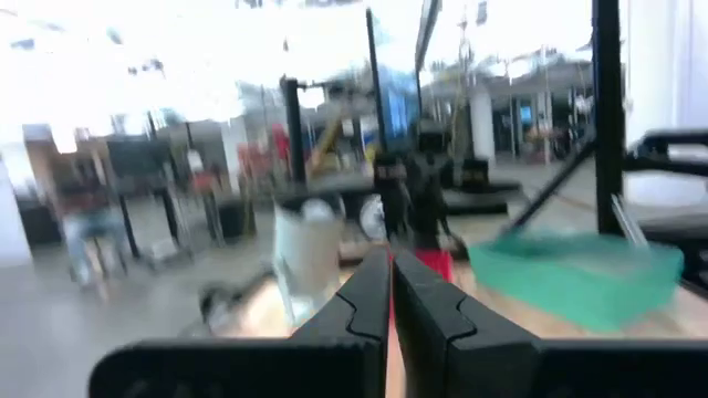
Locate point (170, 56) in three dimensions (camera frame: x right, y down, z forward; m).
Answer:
(-1.924, -1.488, 3.696)

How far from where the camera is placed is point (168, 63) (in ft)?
12.145

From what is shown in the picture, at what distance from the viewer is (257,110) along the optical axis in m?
3.901

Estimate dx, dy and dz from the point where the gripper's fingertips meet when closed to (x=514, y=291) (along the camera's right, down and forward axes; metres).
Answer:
(0.216, 0.111, 0.404)

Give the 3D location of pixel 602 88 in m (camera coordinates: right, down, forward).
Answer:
(0.437, -0.199, 0.636)

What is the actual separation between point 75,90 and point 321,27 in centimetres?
257.1

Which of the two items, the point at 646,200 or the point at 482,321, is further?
the point at 646,200

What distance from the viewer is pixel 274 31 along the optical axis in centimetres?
382.2

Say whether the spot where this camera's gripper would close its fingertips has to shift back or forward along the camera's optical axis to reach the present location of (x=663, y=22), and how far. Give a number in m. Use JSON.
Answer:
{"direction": "forward", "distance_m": 2.625}

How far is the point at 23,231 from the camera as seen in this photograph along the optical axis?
3.718m

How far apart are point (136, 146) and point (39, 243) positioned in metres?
1.515

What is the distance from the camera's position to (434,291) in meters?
0.076

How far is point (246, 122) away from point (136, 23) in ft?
4.610

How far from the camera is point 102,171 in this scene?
361.4 cm

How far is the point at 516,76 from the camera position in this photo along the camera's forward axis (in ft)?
12.519

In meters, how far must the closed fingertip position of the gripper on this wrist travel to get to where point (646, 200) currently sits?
3.467

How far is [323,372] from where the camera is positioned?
36 mm

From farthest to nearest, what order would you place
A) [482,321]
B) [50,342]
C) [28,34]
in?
1. [28,34]
2. [50,342]
3. [482,321]

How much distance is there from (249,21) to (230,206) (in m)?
1.963

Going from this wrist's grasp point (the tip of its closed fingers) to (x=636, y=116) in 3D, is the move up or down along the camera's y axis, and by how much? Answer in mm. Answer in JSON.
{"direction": "up", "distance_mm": 707}

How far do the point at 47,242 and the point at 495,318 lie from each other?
5.046 metres

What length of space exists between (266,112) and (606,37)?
365.3cm

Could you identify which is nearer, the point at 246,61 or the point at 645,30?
the point at 645,30

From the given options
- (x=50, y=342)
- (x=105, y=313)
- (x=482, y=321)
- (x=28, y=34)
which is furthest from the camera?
(x=28, y=34)

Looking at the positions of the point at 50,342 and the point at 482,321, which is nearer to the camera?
the point at 482,321

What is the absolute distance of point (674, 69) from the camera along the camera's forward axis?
275.8 cm

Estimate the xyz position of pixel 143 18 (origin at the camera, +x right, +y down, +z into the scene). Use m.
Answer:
(-2.142, -1.830, 3.573)
